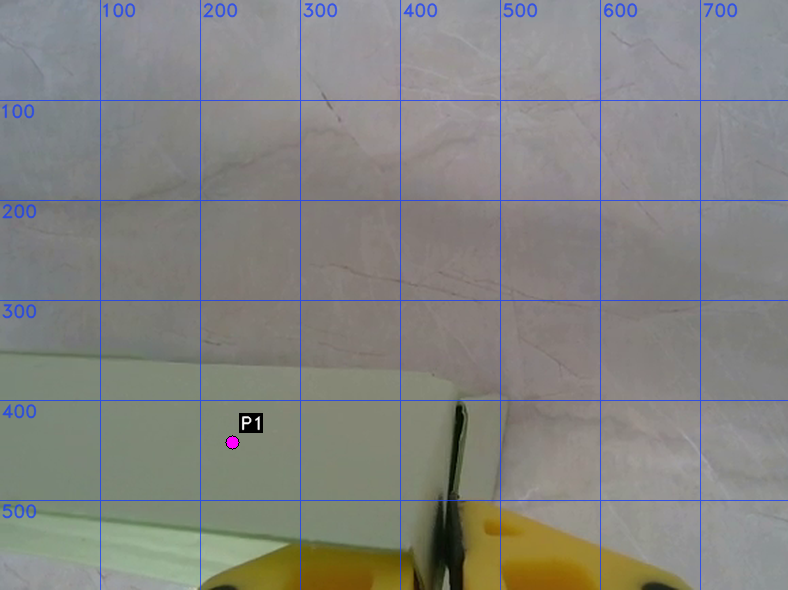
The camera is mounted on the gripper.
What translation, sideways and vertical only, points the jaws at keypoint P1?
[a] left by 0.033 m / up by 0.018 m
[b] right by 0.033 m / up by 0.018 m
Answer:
[a]
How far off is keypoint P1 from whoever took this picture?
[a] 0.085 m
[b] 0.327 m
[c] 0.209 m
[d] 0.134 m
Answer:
[a]
